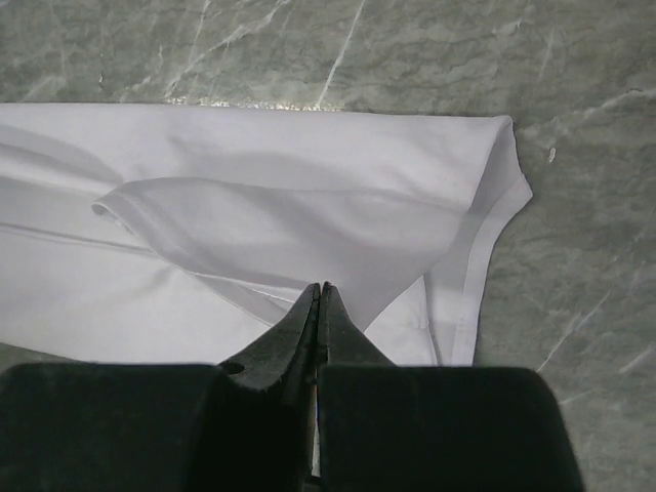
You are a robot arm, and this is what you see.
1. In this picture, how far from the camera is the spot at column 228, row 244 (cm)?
30 centimetres
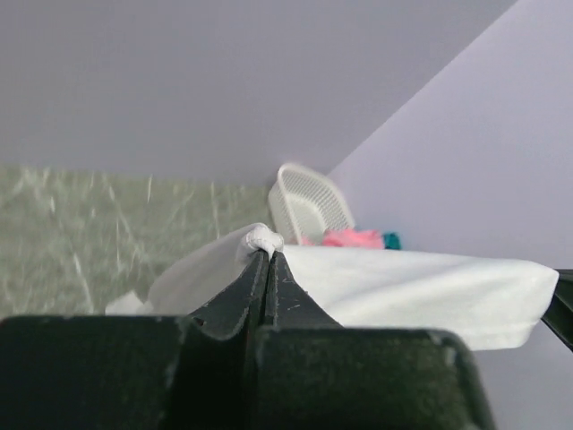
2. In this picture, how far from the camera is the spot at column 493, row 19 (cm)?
73 centimetres
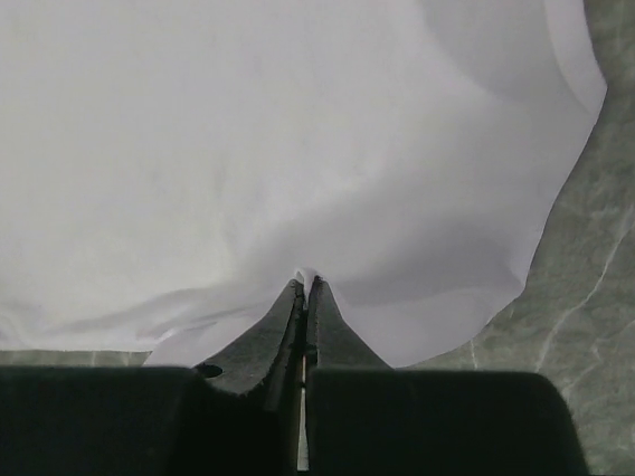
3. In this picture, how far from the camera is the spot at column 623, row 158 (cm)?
22 centimetres
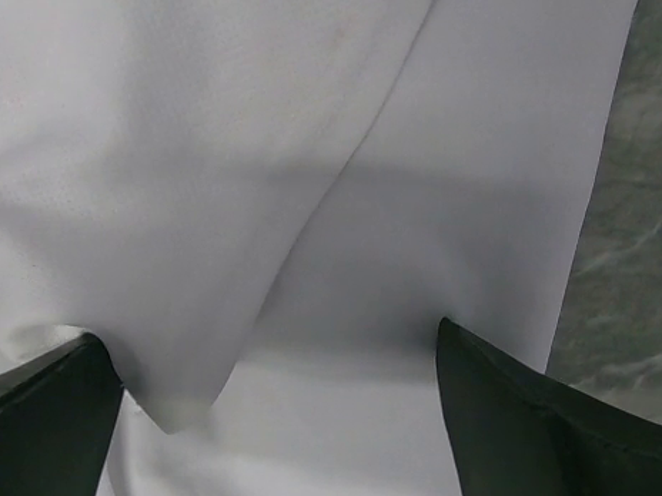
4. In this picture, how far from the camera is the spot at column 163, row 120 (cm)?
13 centimetres
